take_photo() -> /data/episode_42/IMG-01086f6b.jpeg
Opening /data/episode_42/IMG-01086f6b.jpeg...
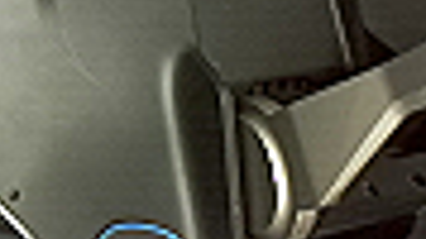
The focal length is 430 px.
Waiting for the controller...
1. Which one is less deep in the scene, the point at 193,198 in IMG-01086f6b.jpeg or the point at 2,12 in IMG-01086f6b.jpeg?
point at 2,12 in IMG-01086f6b.jpeg
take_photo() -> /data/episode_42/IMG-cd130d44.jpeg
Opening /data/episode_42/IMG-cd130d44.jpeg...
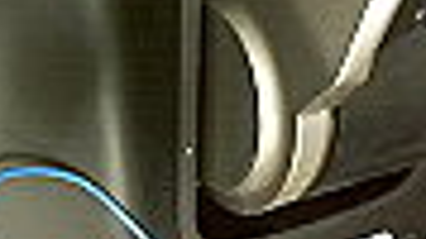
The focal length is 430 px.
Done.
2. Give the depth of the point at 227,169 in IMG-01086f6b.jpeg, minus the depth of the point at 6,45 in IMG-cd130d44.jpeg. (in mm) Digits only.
161
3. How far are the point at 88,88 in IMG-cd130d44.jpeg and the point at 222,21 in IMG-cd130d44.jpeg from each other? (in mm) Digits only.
82
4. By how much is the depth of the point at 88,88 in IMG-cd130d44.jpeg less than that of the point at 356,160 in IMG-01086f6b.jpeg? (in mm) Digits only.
59
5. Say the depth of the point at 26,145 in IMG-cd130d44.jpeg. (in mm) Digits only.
219
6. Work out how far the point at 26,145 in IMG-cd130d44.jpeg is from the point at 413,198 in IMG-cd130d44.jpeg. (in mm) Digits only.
348
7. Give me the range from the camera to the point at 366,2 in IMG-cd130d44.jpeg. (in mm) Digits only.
156
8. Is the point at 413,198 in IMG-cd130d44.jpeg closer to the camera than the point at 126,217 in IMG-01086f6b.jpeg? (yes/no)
no
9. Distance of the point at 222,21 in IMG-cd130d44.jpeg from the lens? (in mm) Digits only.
204
